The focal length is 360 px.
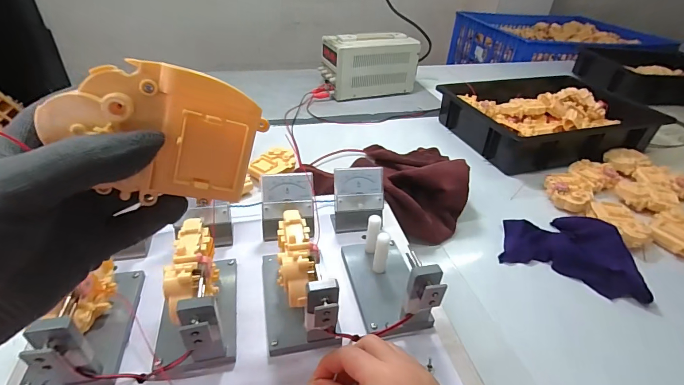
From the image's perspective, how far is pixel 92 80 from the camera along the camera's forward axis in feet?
0.555

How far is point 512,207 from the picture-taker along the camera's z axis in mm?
653

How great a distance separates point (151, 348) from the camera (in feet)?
1.021

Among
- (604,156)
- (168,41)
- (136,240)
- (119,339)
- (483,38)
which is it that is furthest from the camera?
(168,41)

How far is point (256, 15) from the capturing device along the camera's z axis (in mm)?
2182

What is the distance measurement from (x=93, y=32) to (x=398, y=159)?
195.2 centimetres

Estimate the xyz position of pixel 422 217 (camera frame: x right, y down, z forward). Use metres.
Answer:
(0.121, 0.038, 0.533)

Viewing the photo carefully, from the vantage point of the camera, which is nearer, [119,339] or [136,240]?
[136,240]

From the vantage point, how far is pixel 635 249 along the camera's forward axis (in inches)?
22.05

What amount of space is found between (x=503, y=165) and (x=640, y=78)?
2.449ft

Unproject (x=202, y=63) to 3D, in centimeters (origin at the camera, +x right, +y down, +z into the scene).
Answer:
(-86.1, -79.5, 219.1)

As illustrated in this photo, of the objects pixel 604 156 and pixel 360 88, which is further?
pixel 360 88

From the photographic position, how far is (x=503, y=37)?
5.089 ft

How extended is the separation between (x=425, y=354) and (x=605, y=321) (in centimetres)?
29.5

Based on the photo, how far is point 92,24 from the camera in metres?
1.826

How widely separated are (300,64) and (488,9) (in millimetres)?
1290

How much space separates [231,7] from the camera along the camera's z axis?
2120mm

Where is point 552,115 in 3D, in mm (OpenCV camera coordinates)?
(529, -193, 894)

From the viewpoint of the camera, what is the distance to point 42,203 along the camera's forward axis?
0.145 meters

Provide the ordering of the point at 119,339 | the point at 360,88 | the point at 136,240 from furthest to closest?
the point at 360,88 → the point at 119,339 → the point at 136,240

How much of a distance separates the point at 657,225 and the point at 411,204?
430 mm

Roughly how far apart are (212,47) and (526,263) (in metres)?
2.196

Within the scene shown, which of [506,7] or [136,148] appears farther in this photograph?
[506,7]
